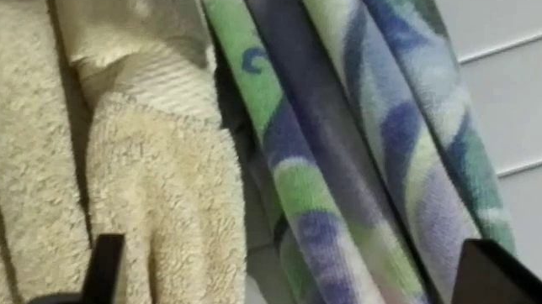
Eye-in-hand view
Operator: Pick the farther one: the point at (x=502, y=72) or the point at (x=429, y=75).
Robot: point at (x=502, y=72)
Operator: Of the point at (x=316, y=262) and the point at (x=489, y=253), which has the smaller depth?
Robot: point at (x=489, y=253)
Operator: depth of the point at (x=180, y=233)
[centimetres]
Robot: 25.5
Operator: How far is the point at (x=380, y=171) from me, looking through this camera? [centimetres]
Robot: 24.4
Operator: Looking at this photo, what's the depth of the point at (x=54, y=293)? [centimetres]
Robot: 22.2
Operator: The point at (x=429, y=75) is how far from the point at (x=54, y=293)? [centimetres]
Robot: 16.8
